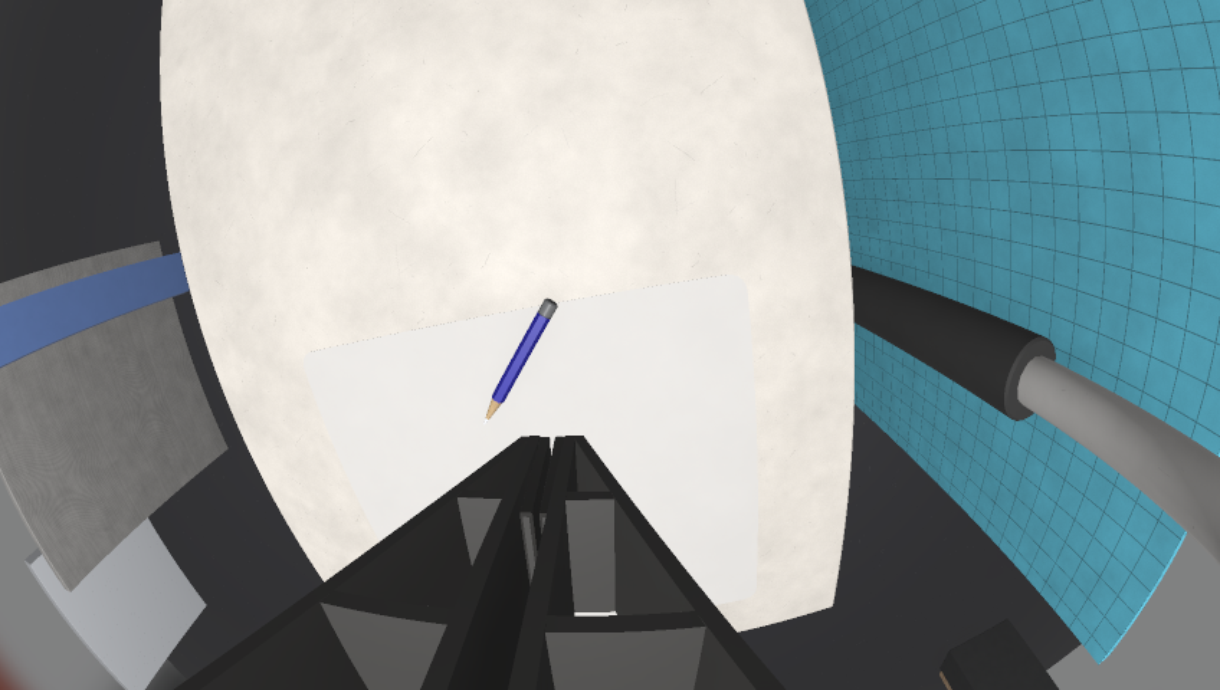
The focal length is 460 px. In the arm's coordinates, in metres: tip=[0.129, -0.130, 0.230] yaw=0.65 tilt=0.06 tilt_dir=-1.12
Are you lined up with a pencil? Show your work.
Pencil: at (521, 355)
Where the gripper would land: (591, 278)
Offset right in the image ≈ -0.049 m
Offset up in the image ≈ -0.052 m
Image right, in the arm's axes = (cos(yaw), sin(yaw)) = (cos(0.65), sin(0.65)) = (0.796, 0.605)
Image up, in the arm's axes = (-sin(yaw), cos(yaw)) = (-0.605, 0.796)
Move = offset right × image right + offset up × image up = -0.049 × (0.796, 0.605) + (-0.052) × (-0.605, 0.796) = (-0.008, -0.071) m
Target = tip + move = (0.129, -0.130) + (-0.008, -0.071) = (0.121, -0.201) m
Length of the move = √((-0.008)² + (-0.071)²) = 0.071 m
Lined up (within 0.02 m)? 0.071 ≥ 0.02, so no
